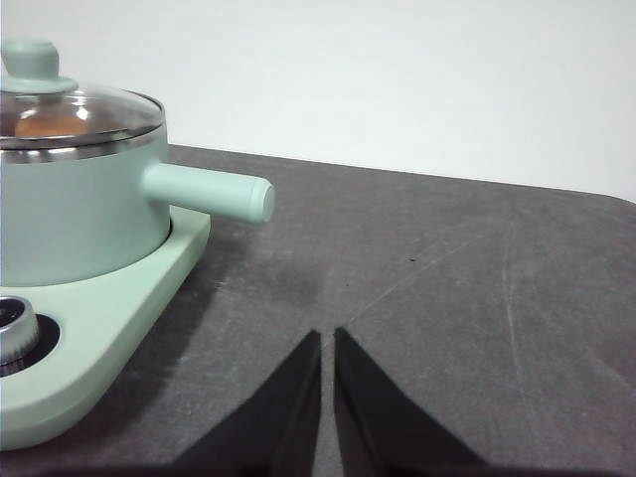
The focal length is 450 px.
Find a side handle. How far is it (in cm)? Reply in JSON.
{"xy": [235, 196], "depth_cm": 28.8}
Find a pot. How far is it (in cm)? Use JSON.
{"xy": [89, 186], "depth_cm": 26.8}
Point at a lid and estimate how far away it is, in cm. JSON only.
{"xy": [50, 111], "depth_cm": 27.1}
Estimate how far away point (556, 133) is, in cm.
68.7
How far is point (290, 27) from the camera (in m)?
0.660
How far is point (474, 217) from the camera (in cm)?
59.2
